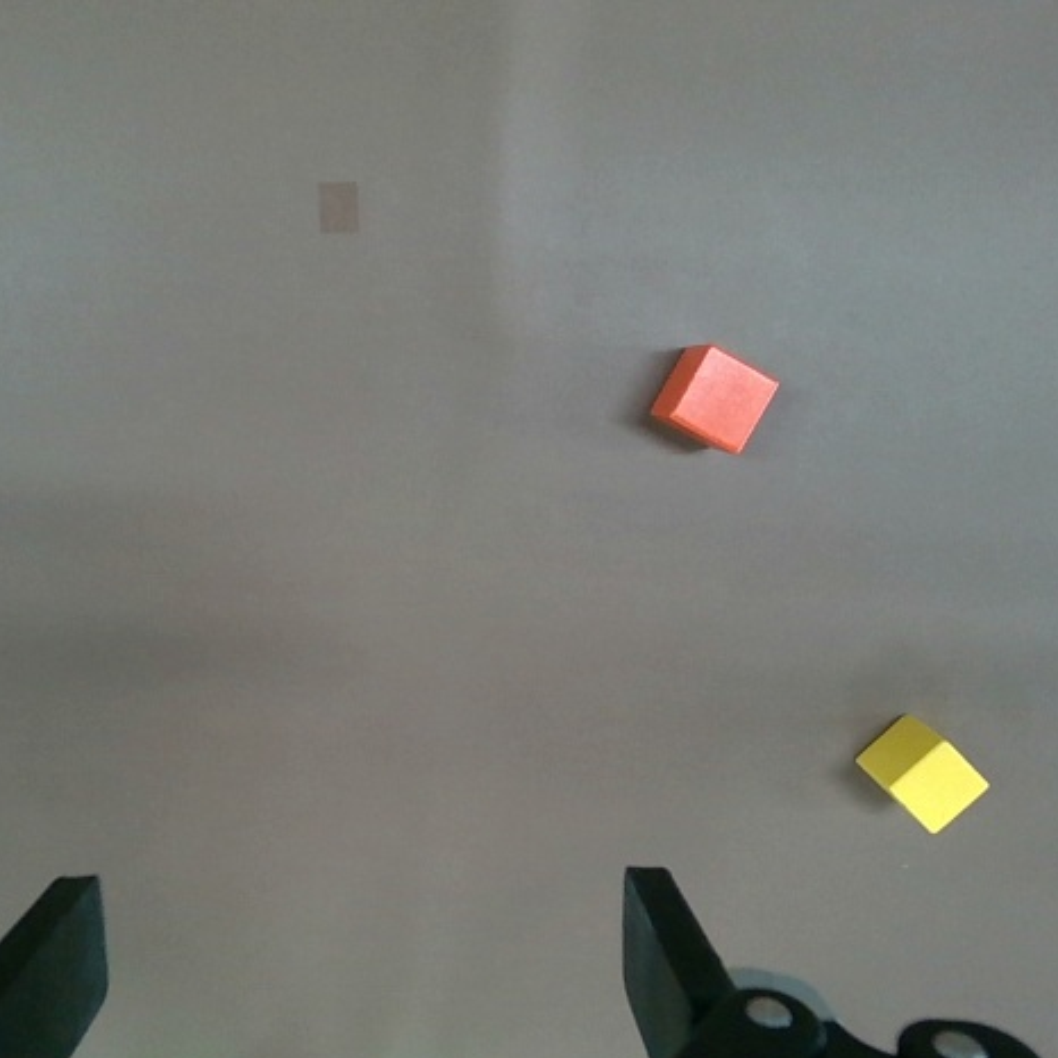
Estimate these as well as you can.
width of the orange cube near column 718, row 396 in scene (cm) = 5.6
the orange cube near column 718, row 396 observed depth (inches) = 20.4
